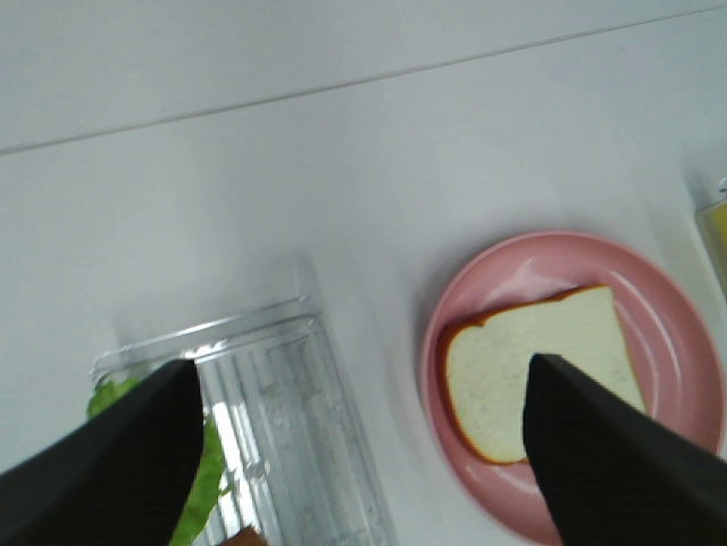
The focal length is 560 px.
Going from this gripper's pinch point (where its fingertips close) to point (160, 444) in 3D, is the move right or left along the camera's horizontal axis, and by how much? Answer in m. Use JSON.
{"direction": "left", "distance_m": 0.035}

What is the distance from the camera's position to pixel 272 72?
0.41 m

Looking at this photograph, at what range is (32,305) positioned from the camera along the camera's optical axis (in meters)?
0.36

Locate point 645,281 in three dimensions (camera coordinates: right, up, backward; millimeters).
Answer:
(200, -23, -397)

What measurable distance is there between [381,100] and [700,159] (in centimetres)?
26.0

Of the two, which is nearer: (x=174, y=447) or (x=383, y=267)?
(x=174, y=447)

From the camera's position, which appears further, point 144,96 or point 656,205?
point 656,205

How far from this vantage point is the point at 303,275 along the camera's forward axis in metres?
0.39

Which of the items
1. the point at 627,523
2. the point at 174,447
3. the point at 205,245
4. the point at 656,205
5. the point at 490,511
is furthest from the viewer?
the point at 656,205

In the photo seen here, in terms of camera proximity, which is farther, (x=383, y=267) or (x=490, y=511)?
(x=383, y=267)

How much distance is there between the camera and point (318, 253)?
1.293 feet

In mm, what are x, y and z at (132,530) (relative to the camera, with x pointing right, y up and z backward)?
(-35, -44, -87)

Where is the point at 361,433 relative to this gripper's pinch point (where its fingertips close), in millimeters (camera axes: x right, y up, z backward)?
(0, -92, -253)

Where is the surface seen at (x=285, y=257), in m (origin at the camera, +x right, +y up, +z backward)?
(-0.053, -0.007, -0.390)

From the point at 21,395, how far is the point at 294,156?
0.764 ft

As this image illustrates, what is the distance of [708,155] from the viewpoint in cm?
45.4

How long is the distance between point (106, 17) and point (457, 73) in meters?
0.26

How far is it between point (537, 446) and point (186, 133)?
1.138ft

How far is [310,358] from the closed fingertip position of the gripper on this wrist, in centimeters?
26.3

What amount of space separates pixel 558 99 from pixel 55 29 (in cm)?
37.6

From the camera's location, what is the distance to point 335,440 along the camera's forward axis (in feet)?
1.22

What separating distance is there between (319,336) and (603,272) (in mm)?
208

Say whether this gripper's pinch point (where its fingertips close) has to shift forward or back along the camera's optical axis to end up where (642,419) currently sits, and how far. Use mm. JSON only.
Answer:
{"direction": "back", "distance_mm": 30}

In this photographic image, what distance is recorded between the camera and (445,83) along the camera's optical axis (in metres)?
0.43

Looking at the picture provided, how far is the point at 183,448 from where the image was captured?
108 mm

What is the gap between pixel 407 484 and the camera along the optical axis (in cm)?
37.4

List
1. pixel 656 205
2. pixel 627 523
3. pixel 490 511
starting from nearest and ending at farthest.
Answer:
pixel 627 523
pixel 490 511
pixel 656 205
